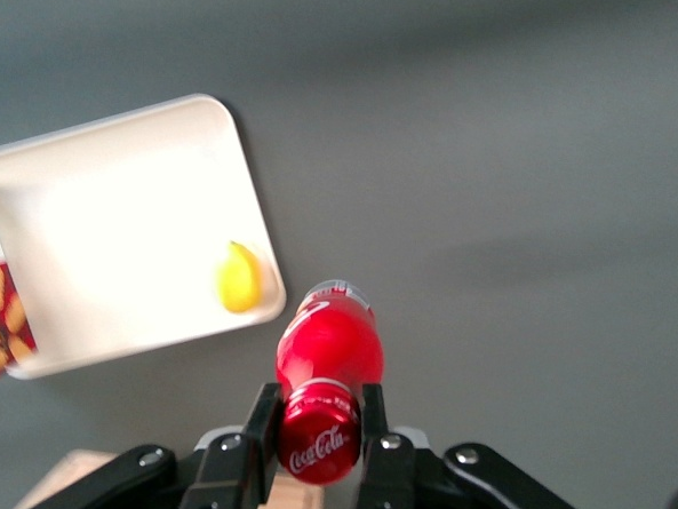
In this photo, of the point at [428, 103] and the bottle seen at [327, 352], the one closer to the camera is the bottle seen at [327, 352].
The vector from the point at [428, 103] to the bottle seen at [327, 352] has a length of 383 millimetres.
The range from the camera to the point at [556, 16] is 463 millimetres.
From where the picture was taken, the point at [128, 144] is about 485 millimetres away.
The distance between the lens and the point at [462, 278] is 526 millimetres.
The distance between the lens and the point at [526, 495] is 86 millimetres.
